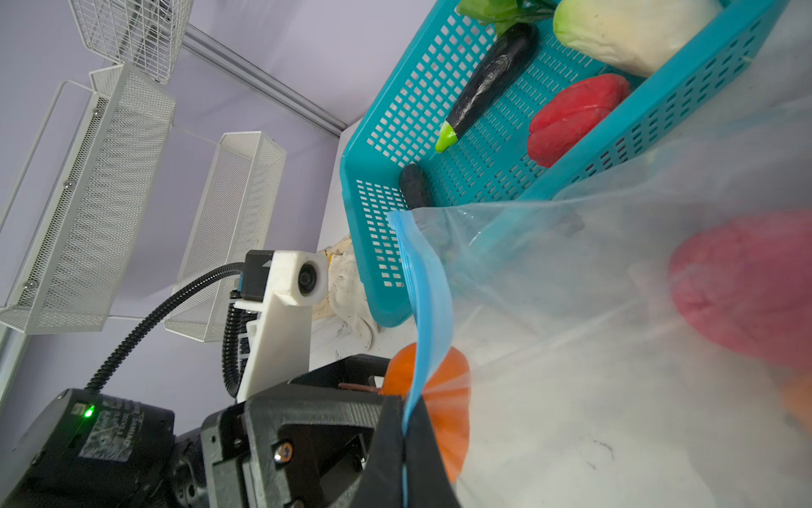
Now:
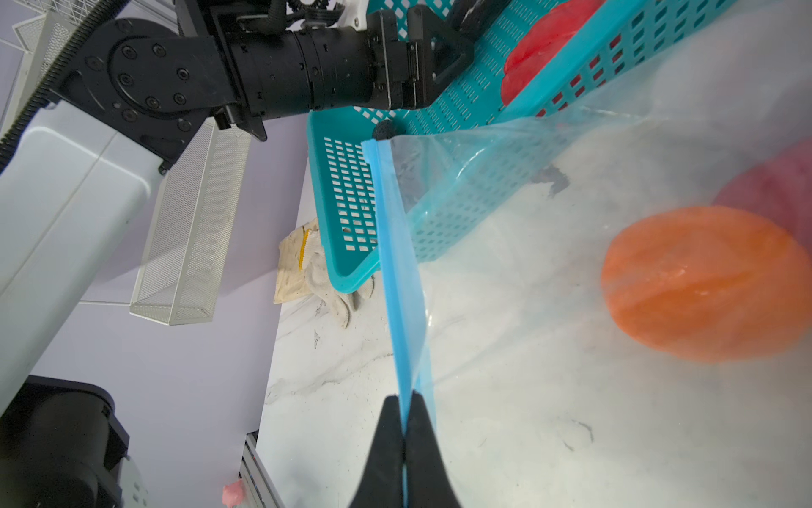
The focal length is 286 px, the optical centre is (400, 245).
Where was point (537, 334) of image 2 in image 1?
[559, 361]
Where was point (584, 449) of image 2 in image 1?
[605, 468]
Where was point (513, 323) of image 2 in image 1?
[536, 350]
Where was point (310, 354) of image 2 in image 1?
hidden
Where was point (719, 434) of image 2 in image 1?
[726, 454]
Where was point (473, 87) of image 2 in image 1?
[495, 138]
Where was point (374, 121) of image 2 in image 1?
[401, 164]
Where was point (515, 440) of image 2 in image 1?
[540, 459]
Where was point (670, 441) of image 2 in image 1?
[683, 461]
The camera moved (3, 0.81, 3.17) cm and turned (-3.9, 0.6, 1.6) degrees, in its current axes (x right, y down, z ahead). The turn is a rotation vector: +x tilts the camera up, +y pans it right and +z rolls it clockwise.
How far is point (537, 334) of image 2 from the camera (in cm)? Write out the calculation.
In image 1: (559, 361)
Lens distortion: small
Without the rotation = (559, 361) rotated by (3.9, -0.6, -1.6) degrees = (554, 334)
Parallax in x = 554 - 537 = 17 px
Pixels from centre = 554 - 400 = 154 px
Depth = (focal length · move right - pixels from centre · move ahead) / parallax = (286 · 3 - 154 · 3.17) / 17 = (858 - 488.18) / 17 = 369.82 / 17 = 21.8 cm
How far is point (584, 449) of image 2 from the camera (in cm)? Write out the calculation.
In image 1: (605, 468)
Lens distortion: small, but non-square pixels can throw off triangulation
Estimated depth ≈ 18.0 cm
